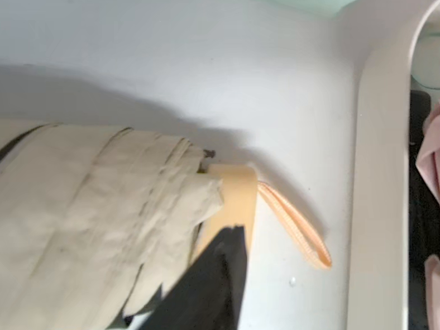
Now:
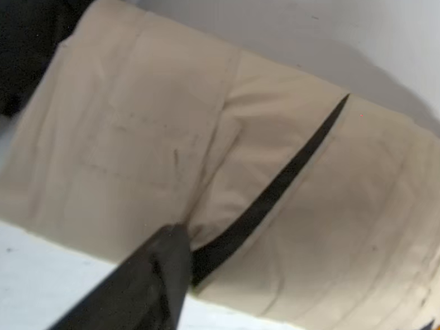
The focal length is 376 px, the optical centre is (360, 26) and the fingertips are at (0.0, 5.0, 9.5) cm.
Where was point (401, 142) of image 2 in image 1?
[88, 155]
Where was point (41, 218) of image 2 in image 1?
out of view
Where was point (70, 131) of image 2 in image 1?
out of view
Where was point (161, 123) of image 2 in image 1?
out of view
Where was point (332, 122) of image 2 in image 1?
out of view
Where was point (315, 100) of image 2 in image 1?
out of view
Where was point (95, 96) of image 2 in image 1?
out of view
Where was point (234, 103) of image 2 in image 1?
out of view
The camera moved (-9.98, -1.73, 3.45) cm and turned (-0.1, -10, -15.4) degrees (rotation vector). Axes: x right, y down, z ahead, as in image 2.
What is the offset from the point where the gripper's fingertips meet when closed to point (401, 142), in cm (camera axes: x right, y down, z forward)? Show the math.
In image 1: (88, 155)
Lens distortion: small
With the camera's turn undone = (88, 155) rotated by (0.1, 10, 15.4) degrees = (156, 80)
Disparity in x = 156 - 401 = -245 px
Pixels from centre = 156 - 360 = -204 px
Depth = (focal length · move right - pixels from centre · move ahead) / disparity = (376 · (-9.98) - (-204) · 3.45) / (-245) = (-3752.48 - (-703.8)) / (-245) = -3048.68 / (-245) = 12.4 cm
Right of the camera ≈ 1.4 cm
Down from the camera ≈ 3.6 cm
From the fingertips = (right, down, depth) - fingertips = (1.4, 3.6, 12.4) - (0.0, 5.0, 9.5) = (1.4, -1.4, 2.9) cm
Would the fingertips close on that exact spot? no
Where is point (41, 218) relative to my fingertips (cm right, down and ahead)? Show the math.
In image 1: out of view, so can't triangulate
Estimated depth ≈ 9.1 cm
Right of the camera ≈ -7.8 cm
Down from the camera ≈ 4.4 cm
From the fingertips = (right, down, depth) - fingertips = (-7.8, 4.4, 9.1) - (0.0, 5.0, 9.5) = (-7.8, -0.6, -0.4) cm
Would the fingertips close on that exact spot? no
